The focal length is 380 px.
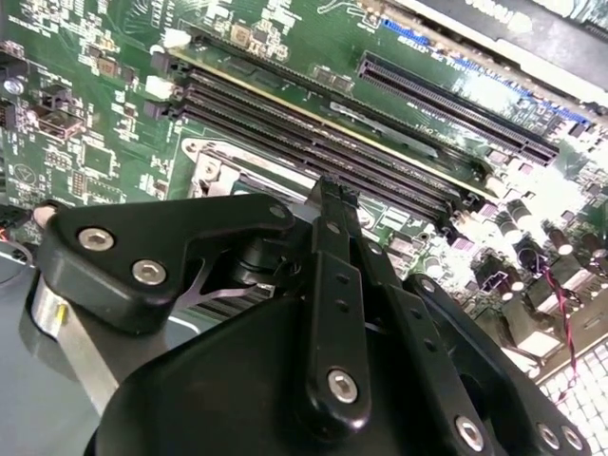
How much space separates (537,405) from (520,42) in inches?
3.19

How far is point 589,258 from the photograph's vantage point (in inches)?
7.10

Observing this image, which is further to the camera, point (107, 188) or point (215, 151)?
point (107, 188)

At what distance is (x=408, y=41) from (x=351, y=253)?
8.8 centimetres

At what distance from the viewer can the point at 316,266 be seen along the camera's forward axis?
0.092 meters

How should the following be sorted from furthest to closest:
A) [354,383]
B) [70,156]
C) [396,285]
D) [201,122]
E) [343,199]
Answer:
[70,156] > [201,122] > [343,199] > [396,285] > [354,383]

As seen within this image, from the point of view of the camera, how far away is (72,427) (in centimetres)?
18.1

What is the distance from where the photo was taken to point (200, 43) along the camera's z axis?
146 mm

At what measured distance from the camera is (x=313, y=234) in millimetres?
113

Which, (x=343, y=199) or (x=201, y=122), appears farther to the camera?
(x=201, y=122)

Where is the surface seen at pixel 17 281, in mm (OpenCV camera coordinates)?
(-172, 34, 225)

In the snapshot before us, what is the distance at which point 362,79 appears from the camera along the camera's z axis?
0.156m

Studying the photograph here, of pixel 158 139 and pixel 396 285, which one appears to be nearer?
pixel 396 285

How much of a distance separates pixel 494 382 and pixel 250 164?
136 mm

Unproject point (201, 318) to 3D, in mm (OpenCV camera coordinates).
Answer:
(-67, 62, 251)

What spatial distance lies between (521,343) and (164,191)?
201 mm

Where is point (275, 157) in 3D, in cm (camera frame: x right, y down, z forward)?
(-1.3, -3.3, 18.1)

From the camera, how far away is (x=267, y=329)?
0.250 feet

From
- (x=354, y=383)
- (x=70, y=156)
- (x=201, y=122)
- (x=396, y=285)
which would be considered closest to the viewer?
(x=354, y=383)

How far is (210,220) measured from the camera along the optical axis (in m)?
0.093

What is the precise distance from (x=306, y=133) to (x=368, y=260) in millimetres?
78

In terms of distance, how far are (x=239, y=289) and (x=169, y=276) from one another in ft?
0.115

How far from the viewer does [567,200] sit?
0.572ft
